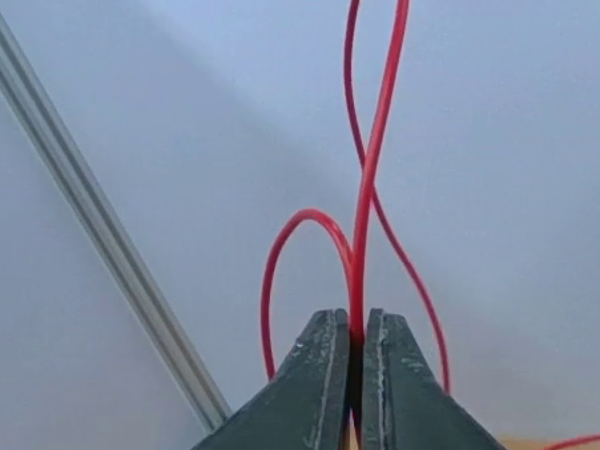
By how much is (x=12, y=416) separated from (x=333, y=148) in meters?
0.463

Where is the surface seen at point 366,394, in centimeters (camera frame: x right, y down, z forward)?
(0.8, 2.1, 10.5)

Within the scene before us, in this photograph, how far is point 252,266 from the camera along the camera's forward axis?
98.5cm

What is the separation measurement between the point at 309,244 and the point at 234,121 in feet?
0.502

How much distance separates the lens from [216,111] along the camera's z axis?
866 mm

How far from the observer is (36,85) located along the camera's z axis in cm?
96.7

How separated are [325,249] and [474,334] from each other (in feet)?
0.585

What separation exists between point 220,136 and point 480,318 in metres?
0.323

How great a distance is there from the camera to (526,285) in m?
0.806

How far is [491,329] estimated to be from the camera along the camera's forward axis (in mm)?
861

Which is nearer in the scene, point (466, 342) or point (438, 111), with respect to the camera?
point (438, 111)

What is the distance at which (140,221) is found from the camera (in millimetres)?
1029

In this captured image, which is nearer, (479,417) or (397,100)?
(397,100)

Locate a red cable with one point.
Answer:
[373,153]

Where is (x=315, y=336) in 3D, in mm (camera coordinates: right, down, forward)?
(3, 17, 129)

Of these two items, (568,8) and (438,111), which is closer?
(568,8)

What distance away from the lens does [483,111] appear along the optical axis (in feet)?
2.353

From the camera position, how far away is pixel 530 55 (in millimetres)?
668
